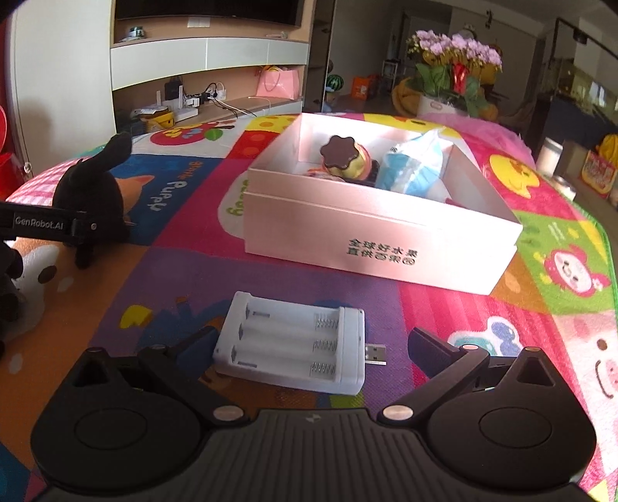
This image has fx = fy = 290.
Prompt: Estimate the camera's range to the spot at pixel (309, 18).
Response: Maybe 1691 mm.

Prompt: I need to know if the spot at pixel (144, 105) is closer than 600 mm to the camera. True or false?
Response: false

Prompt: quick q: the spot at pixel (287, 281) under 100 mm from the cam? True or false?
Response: false

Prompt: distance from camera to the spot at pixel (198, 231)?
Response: 228 mm.

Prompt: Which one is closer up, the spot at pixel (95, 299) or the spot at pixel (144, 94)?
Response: The spot at pixel (95, 299), I think.

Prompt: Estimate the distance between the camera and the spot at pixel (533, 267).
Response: It's 274 mm away.

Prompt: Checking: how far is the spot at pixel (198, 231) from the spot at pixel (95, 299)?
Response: Close to 103 mm.

